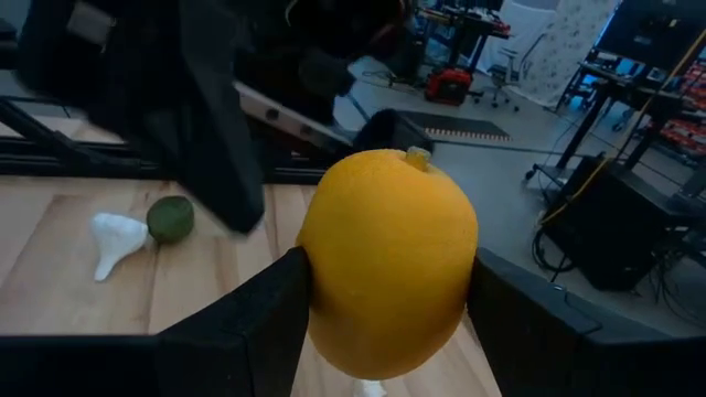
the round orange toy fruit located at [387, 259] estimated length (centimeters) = 6.3
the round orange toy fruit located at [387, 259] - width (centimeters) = 4.4
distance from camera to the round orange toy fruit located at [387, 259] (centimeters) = 8.6
